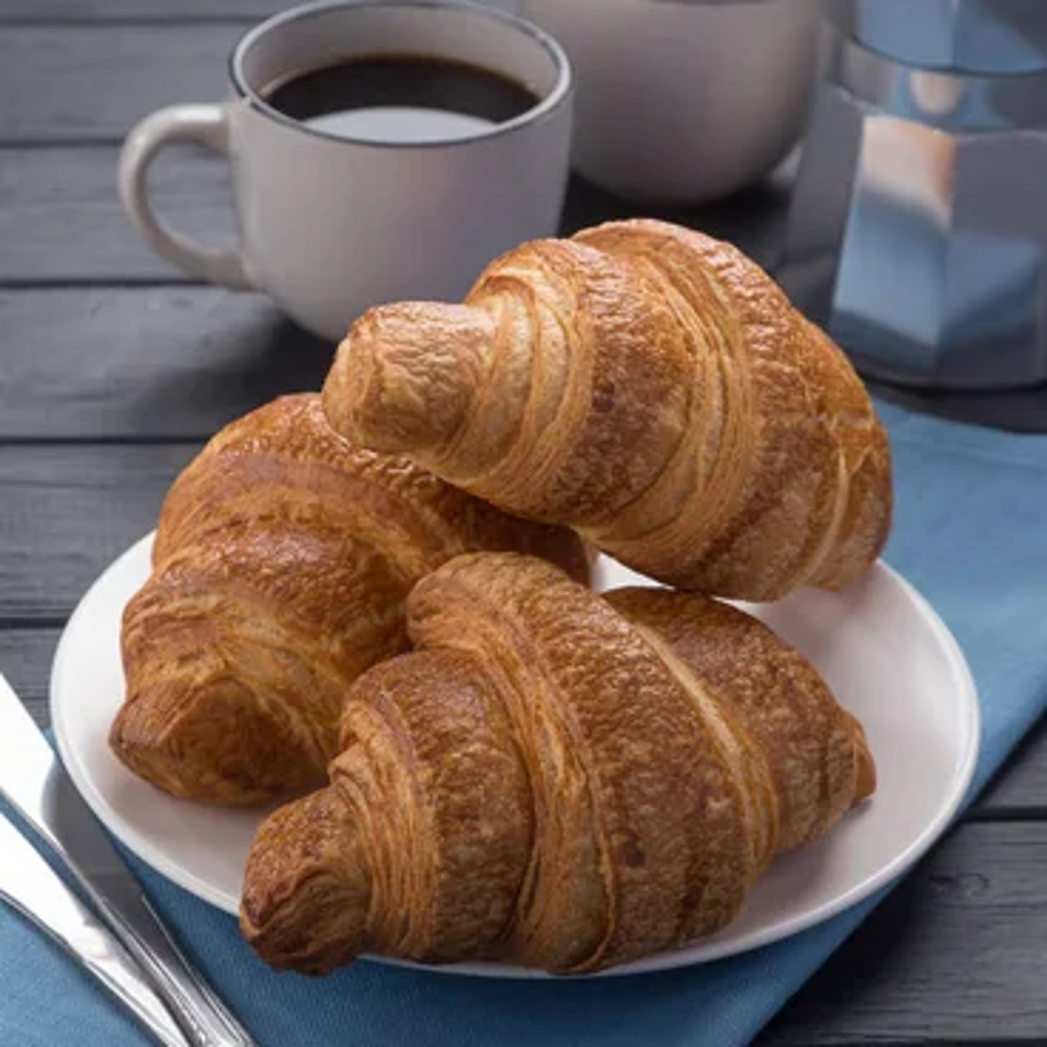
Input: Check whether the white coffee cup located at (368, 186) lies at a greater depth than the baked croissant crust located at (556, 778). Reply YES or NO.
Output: YES
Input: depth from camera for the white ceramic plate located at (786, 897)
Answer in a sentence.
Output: From the lens, the white ceramic plate located at (786, 897) is about 87.5 centimetres away.
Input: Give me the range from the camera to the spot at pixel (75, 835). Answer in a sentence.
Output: The distance from the camera to the spot at pixel (75, 835) is 92.6 centimetres.
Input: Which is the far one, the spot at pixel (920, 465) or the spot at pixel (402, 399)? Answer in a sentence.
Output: Comparing the spot at pixel (920, 465) with the spot at pixel (402, 399), the object at greater depth is the spot at pixel (920, 465).
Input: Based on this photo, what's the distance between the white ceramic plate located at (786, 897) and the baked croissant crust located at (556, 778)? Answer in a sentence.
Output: The 3D distance between the white ceramic plate located at (786, 897) and the baked croissant crust located at (556, 778) comes to 6.9 centimetres.
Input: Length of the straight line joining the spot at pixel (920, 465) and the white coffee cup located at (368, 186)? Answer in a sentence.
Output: The direct distance between the spot at pixel (920, 465) and the white coffee cup located at (368, 186) works out to 16.9 centimetres.
